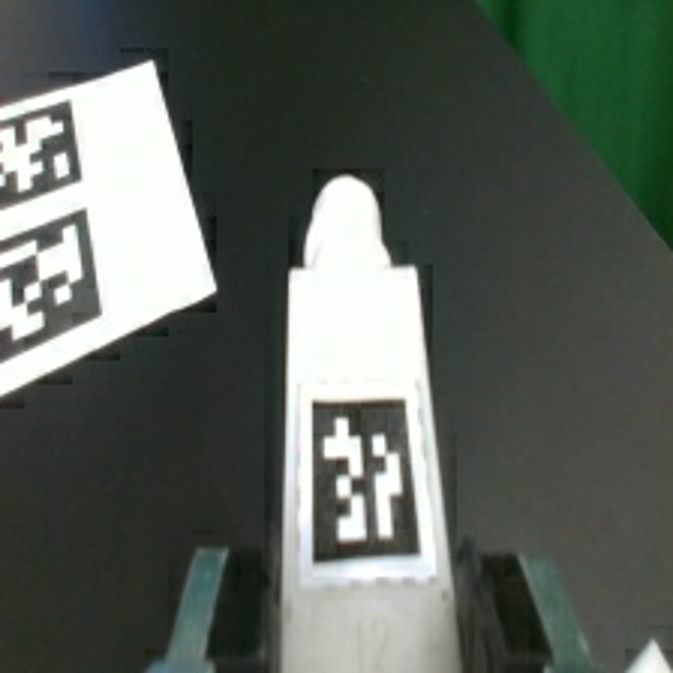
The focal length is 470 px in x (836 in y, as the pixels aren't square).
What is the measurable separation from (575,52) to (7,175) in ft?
1.889

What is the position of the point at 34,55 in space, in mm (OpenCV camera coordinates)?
(-191, -97, 296)

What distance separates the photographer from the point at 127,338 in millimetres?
214

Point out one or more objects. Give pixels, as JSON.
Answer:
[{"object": "white leg", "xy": [362, 331]}]

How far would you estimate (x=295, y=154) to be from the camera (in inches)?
11.04

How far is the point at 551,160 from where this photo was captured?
0.983 feet

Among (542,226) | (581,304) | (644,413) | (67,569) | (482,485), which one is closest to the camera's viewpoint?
(67,569)

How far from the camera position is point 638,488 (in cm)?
20.6

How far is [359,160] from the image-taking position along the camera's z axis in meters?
0.283

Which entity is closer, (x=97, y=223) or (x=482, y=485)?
(x=482, y=485)

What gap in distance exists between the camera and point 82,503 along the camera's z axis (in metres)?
0.181

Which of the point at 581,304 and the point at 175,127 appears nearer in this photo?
the point at 581,304

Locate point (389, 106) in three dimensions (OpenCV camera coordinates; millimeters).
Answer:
(31, -82, 310)

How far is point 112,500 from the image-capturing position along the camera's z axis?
0.182 meters

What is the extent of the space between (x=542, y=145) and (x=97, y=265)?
26.3 centimetres

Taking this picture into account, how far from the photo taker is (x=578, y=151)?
306mm

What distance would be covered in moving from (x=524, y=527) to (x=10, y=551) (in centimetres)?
19.5

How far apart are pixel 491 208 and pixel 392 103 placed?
0.078 meters
